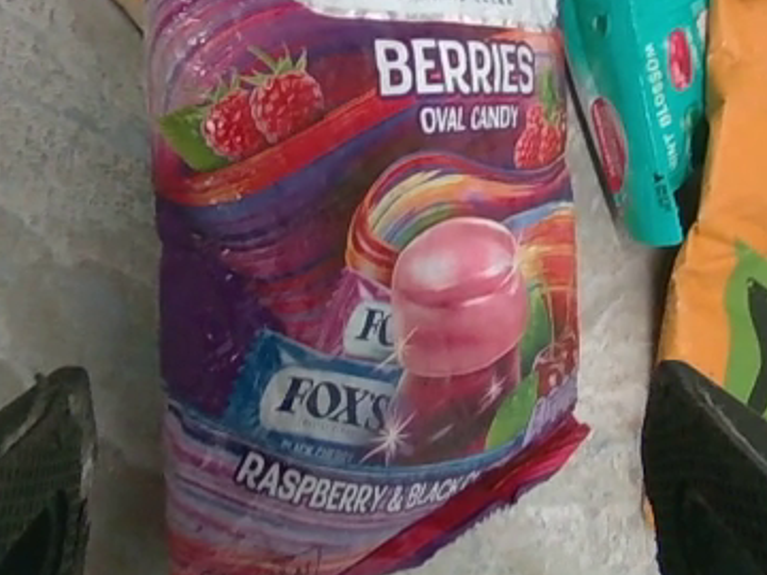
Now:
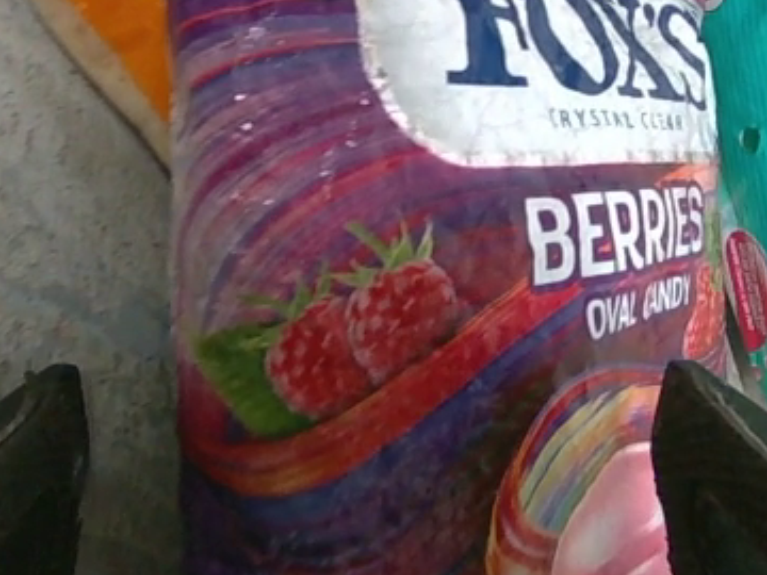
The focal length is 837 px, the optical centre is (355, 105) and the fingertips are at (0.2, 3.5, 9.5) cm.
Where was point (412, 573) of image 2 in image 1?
[295, 255]
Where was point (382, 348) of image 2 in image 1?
[274, 122]
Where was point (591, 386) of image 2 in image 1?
[424, 162]
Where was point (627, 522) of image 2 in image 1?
[466, 267]
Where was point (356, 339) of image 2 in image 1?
[257, 116]
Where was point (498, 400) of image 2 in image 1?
[355, 162]
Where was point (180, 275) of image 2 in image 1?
[149, 85]
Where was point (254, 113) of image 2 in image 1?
out of view
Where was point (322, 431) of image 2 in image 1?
[237, 168]
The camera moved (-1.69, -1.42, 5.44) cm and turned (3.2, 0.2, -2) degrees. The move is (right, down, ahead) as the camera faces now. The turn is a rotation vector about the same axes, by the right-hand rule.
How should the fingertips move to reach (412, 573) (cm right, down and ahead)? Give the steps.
Match in image 1: (295, 255)
Lens distortion: small
With the camera's turn undone = (295, 255) rotated by (-3.2, -0.2, 2) degrees = (285, 302)
Parallax in y = 302 - 573 = -271 px
Pixels from centre = 302 - 105 = 197 px
Depth = (focal length * move down - pixels from centre * move ahead) / parallax = (837 * (-1.42) - 197 * 5.44) / (-271) = (-1188.54 - 1071.68) / (-271) = -2260.22 / (-271) = 8.3 cm
Right of the camera = (x - centre x) * depth / focal length = (412 - 355) * 8.3 / 837 = 0.6 cm
Down from the camera = (y - centre y) * depth / focal length = (573 - 105) * 8.3 / 837 = 4.6 cm
From the fingertips = (right, down, depth) - fingertips = (0.6, 4.6, 8.3) - (0.2, 3.5, 9.5) = (0.4, 1.1, -1.2) cm
Is that point where the fingertips would close? yes
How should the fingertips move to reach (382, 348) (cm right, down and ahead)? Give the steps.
Match in image 1: (274, 122)
Lens distortion: small
With the camera's turn undone = (274, 122) rotated by (-3.2, -0.2, 2) degrees = (269, 166)
Parallax in y = 166 - 348 = -182 px
Pixels from centre = 166 - 105 = 61 px
Depth = (focal length * move down - pixels from centre * move ahead) / parallax = (837 * (-1.42) - 61 * 5.44) / (-182) = (-1188.54 - 331.84) / (-182) = -1520.38 / (-182) = 8.4 cm
Right of the camera = (x - centre x) * depth / focal length = (382 - 355) * 8.4 / 837 = 0.3 cm
Down from the camera = (y - centre y) * depth / focal length = (348 - 105) * 8.4 / 837 = 2.4 cm
From the fingertips = (right, down, depth) - fingertips = (0.3, 2.4, 8.4) - (0.2, 3.5, 9.5) = (0.1, -1.1, -1.1) cm
Is that point where the fingertips would close? maybe
